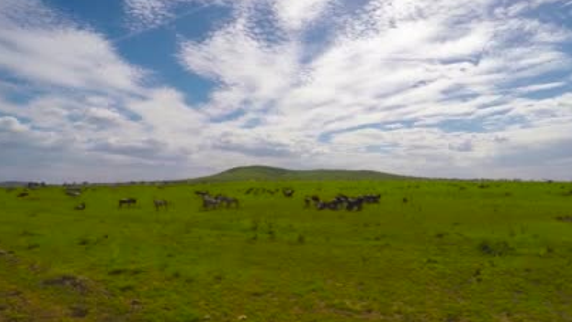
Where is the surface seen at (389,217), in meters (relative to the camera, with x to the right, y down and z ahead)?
(8.07, 4.44, 32.08)

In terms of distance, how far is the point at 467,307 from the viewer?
40.4 ft

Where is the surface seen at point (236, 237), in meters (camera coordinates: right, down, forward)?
(-2.85, 4.53, 24.81)

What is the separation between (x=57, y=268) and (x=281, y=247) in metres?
9.90

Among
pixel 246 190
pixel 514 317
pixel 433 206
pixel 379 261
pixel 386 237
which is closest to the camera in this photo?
pixel 514 317

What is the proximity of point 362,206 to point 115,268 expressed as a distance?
26533 millimetres

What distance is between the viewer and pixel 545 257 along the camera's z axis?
18.1 metres

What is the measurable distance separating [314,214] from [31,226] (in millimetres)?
20366

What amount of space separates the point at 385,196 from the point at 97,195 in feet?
131

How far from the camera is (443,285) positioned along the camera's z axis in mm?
14559

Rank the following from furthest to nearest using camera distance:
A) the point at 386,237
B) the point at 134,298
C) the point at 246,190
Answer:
the point at 246,190 → the point at 386,237 → the point at 134,298

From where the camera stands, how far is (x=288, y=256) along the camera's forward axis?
19648 mm

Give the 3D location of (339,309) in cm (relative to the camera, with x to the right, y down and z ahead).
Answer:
(165, 451, 1251)

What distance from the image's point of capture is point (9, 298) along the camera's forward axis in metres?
14.5

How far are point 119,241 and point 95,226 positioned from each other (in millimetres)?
7288

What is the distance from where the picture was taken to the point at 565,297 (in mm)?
13042

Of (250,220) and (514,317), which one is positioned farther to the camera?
(250,220)

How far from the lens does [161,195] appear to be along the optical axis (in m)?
58.3

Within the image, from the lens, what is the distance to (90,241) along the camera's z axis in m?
23.5

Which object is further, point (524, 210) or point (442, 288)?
point (524, 210)

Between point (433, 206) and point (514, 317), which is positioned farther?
point (433, 206)

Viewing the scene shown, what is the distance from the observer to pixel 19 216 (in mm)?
36688

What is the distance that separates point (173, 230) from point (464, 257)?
1808cm
